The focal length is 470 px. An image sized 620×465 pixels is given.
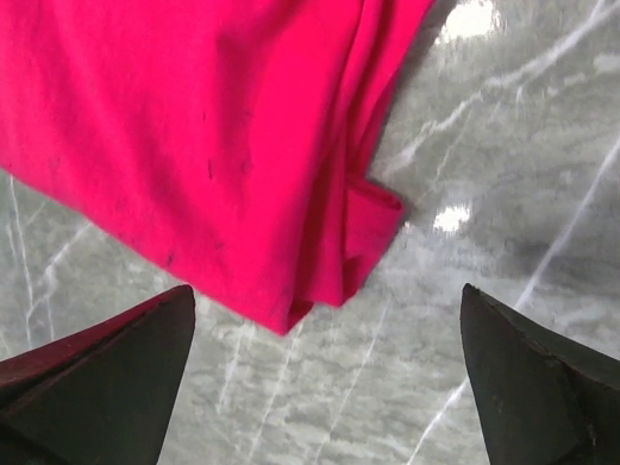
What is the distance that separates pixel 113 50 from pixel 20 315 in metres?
0.28

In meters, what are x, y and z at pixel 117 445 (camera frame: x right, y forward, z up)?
(-0.042, 0.103, -0.046)

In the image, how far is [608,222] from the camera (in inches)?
5.44

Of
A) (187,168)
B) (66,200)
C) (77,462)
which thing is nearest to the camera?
(77,462)

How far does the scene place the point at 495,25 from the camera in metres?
0.14

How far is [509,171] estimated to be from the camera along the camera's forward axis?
149mm

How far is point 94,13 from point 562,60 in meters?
0.16

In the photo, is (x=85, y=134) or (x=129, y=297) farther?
(x=129, y=297)

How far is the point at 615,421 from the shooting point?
6.1 centimetres

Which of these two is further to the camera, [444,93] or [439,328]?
[439,328]

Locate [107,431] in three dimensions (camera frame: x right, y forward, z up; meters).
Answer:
(-0.042, 0.099, -0.041)

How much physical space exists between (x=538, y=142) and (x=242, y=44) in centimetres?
9.9

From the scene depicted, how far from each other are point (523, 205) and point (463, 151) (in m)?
0.03

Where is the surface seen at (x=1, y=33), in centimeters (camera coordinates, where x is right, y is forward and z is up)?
(-12.8, 20.4, 8.3)

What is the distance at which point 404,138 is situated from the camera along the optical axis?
16.4 cm

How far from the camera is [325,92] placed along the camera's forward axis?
14.8cm

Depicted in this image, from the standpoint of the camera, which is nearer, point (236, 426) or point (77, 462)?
point (77, 462)

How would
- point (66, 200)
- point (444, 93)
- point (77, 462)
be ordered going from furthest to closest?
point (66, 200)
point (444, 93)
point (77, 462)

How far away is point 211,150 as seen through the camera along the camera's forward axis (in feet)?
0.56

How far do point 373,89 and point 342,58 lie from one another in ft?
0.05

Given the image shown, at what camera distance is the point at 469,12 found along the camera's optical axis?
0.458 feet

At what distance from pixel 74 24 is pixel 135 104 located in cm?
4.2

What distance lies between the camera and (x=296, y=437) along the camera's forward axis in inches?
9.89
